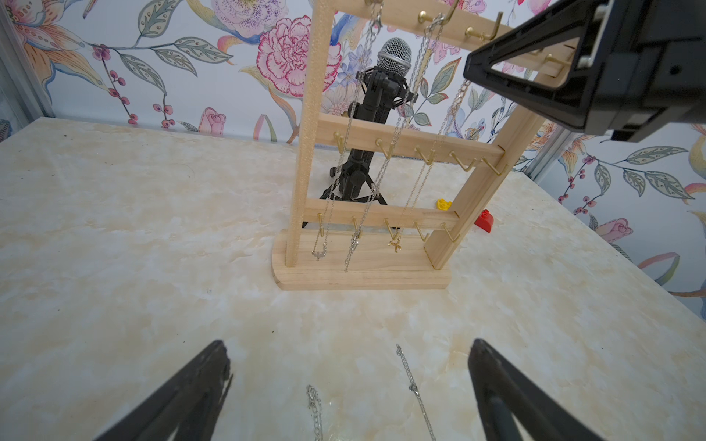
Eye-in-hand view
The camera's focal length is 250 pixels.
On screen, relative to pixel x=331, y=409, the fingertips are higher.
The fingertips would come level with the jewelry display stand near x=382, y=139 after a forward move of 16.8 centimeters.
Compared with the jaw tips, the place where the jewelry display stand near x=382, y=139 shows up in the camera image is higher.
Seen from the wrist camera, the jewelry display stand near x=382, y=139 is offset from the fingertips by 3.0 centimeters to the right.
